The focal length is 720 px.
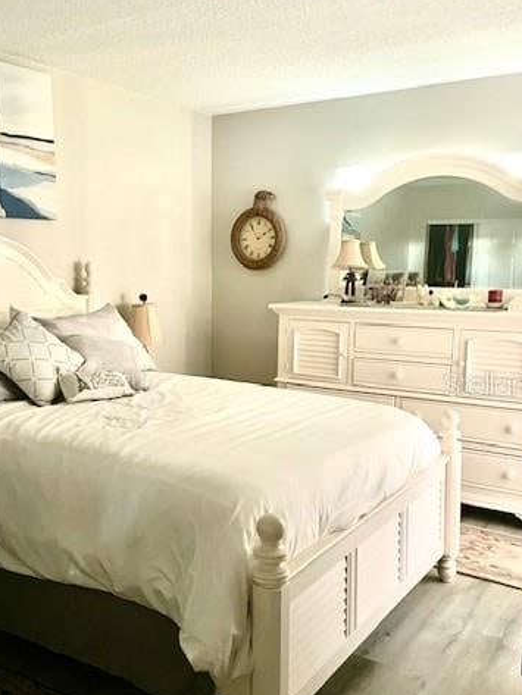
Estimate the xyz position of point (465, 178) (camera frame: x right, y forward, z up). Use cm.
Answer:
(115, 418, 95)

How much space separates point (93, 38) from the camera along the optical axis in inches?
134

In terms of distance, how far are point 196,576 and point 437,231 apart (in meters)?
2.96

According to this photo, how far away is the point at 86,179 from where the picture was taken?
4193mm

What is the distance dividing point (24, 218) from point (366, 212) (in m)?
2.05

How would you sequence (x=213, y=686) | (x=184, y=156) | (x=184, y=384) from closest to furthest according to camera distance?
(x=213, y=686)
(x=184, y=384)
(x=184, y=156)

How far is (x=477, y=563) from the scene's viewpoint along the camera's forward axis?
3325 mm

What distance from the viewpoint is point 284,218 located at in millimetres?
4886

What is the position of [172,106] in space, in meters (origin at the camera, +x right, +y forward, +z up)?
(-0.58, 4.78, 1.58)

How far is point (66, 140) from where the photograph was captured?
406 cm

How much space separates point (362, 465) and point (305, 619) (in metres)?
0.58

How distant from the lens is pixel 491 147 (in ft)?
13.6

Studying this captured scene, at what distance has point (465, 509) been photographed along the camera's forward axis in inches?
160

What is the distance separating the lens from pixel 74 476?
7.27ft

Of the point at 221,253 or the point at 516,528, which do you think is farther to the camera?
the point at 221,253

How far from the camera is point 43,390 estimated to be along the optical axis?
291cm

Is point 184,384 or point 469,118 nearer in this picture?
point 184,384

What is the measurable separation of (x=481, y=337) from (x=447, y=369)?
0.25m

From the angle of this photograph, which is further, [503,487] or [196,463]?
[503,487]

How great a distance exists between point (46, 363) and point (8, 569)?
0.94 m

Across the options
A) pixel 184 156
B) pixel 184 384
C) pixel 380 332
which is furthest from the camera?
pixel 184 156

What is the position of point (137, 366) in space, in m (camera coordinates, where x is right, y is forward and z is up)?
(-0.59, 3.39, -0.09)

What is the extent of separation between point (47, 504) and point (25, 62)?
2.57 meters
